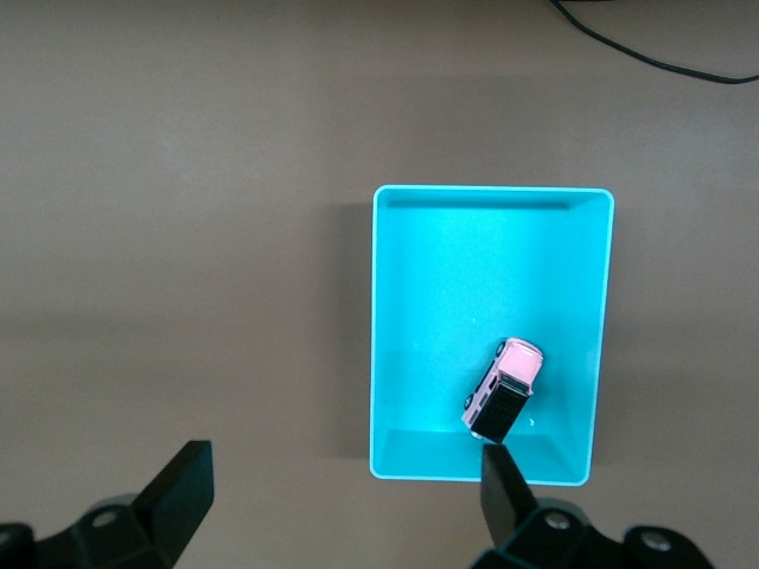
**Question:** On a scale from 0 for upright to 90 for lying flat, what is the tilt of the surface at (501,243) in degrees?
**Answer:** 90

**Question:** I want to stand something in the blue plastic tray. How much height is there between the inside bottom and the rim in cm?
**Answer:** 9.1

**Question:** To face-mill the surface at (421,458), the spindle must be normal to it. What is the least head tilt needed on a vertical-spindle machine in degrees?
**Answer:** 84

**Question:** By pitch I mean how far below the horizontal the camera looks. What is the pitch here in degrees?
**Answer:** 81

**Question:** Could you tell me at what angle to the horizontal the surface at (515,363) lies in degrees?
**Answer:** 14

